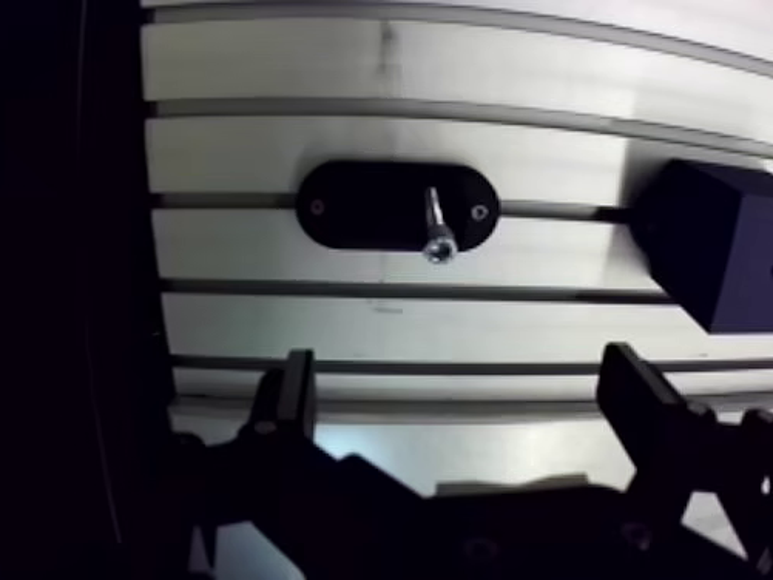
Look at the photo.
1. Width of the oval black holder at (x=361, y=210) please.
around 0.044 m
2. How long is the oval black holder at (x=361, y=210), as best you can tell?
around 0.103 m
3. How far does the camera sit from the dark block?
around 0.240 m
